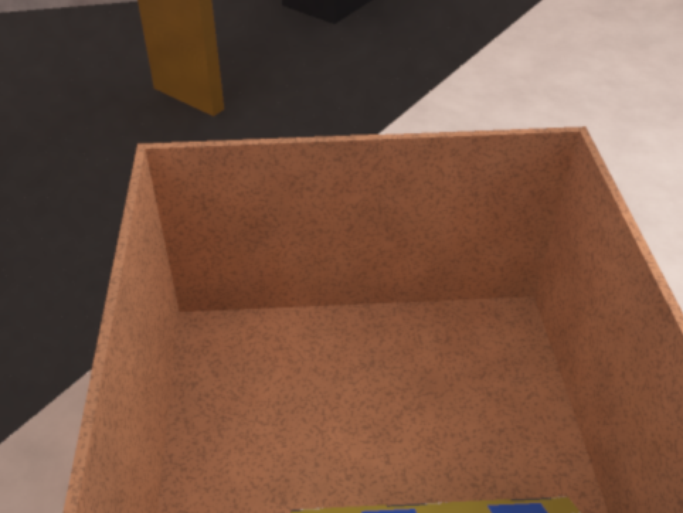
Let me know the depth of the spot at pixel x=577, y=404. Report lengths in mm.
720
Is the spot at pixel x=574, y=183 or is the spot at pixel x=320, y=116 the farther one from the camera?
spot at pixel x=320, y=116
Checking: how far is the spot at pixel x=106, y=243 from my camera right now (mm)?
2036
